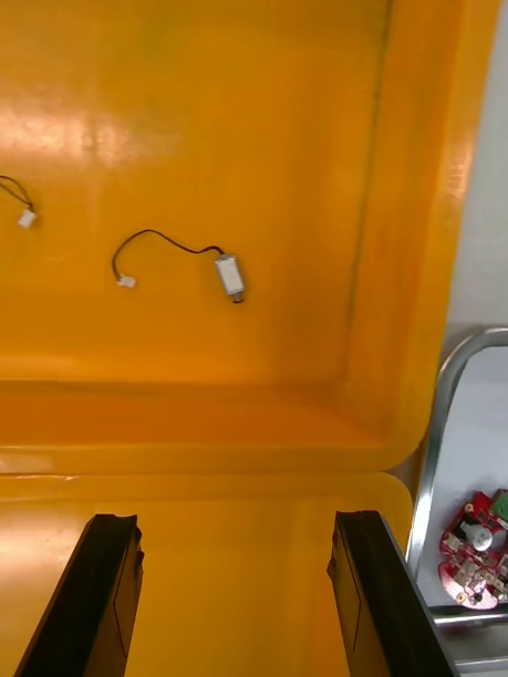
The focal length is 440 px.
The estimated depth of point <367, 451> from the camera is 219 mm.
From where the picture was taken, point <299, 193> is about 244 mm away.
The image puts point <487, 235> at a depth of 270 mm.
Given point <344, 149> and point <165, 507>, the farther one from the lens is point <165, 507>.
The scene depth at point <405, 101> is 213 mm.
